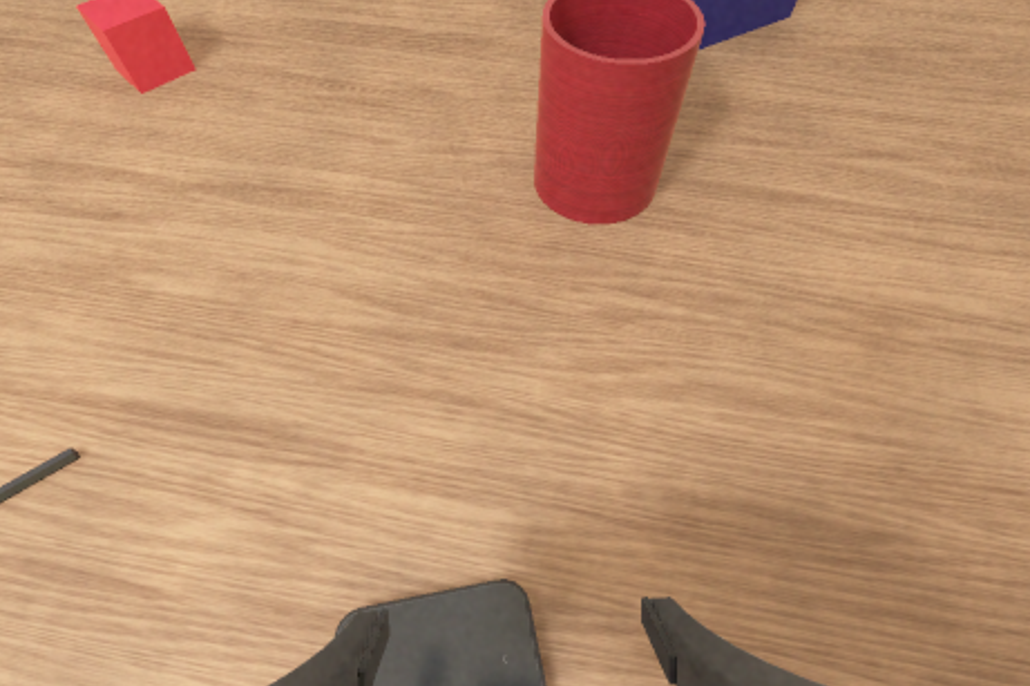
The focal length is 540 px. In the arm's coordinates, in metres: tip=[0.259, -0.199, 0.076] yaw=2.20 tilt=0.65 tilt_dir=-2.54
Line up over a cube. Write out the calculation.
Cube: at (137, 36)
Spot straight below the gripper: (512, 637)
Gap right in the image ≈ -0.211 m
Gap up in the image ≈ 0.338 m
Image right, in the arm's axes = (cos(yaw), sin(yaw)) = (cos(2.20), sin(2.20)) = (-0.589, 0.808)
Image up, in the arm's axes = (-sin(yaw), cos(yaw)) = (-0.808, -0.589)
Move = gap right · image right + gap up · image up = -0.211 · (-0.589, 0.808) + 0.338 · (-0.808, -0.589) = (-0.149, -0.370) m
Goal = tip + move = (0.259, -0.199) + (-0.149, -0.370) = (0.110, -0.569) m
Distance to move = √((-0.149)² + (-0.370)²) = 0.399 m
Lined up already (within 0.02 m)? 0.399 ≥ 0.02, so no
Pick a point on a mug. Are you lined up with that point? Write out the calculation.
Mug: at (611, 101)
Spot straight below the gripper: (512, 637)
Gap right in the image ≈ 0.051 m
Gap up in the image ≈ 0.201 m
Image right, in the arm's axes = (cos(yaw), sin(yaw)) = (cos(2.20), sin(2.20)) = (-0.589, 0.808)
Image up, in the arm's axes = (-sin(yaw), cos(yaw)) = (-0.808, -0.589)
Move = gap right · image right + gap up · image up = 0.051 · (-0.589, 0.808) + 0.201 · (-0.808, -0.589) = (-0.192, -0.077) m
Goal = tip + move = (0.259, -0.199) + (-0.192, -0.077) = (0.067, -0.276) m
Distance to move = √((-0.192)² + (-0.077)²) = 0.207 m
Lined up (within 0.02 m)? 0.207 ≥ 0.02, so no
